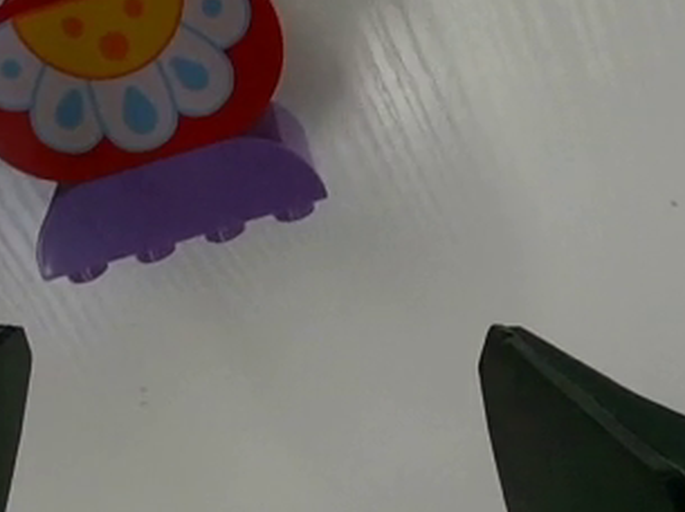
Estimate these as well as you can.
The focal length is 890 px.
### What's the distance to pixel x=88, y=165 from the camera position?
17.3cm.

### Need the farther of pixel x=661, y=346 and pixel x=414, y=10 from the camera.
Pixel x=661, y=346.

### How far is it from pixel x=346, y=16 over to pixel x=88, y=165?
6.8cm.

